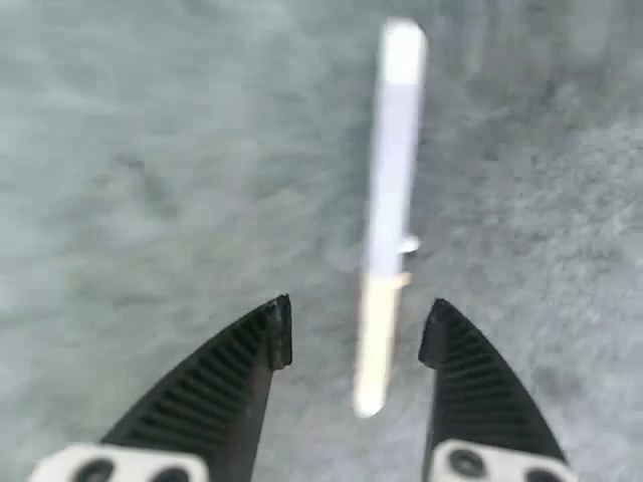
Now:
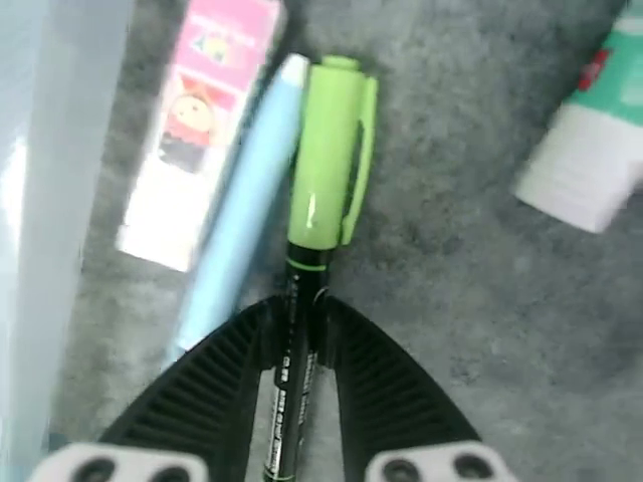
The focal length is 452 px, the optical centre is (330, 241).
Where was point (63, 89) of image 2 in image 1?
out of view
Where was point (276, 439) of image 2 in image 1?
out of view
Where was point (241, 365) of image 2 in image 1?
on the gripper
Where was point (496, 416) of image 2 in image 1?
[29, 374]
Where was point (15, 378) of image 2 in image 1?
out of view
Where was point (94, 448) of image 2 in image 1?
on the gripper
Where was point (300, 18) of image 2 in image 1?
out of view
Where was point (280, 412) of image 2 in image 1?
out of view
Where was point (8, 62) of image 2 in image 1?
out of view
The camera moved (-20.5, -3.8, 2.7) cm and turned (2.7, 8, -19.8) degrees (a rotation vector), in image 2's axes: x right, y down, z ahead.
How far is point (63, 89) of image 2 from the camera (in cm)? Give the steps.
Match in image 1: out of view, so can't triangulate
Depth ≈ 10.8 cm
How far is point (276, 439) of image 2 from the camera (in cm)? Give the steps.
Match in image 1: out of view, so can't triangulate
Depth ≈ 12.9 cm
